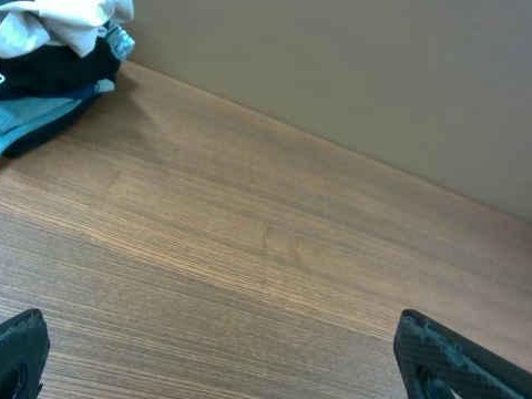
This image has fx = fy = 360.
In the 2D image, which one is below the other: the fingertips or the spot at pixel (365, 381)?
The spot at pixel (365, 381)
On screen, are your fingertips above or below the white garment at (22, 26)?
Below
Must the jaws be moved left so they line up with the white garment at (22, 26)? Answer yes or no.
Yes
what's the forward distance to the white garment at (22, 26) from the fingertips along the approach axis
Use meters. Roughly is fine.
0.25 meters
